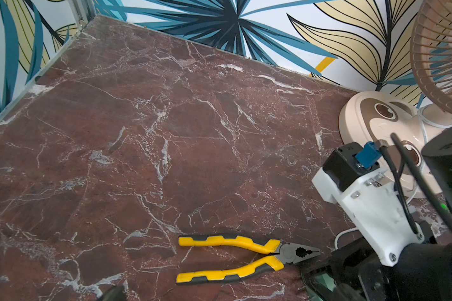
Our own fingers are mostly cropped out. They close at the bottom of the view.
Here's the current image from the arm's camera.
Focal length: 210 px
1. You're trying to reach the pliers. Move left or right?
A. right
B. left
A
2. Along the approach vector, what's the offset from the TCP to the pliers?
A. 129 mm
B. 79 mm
A
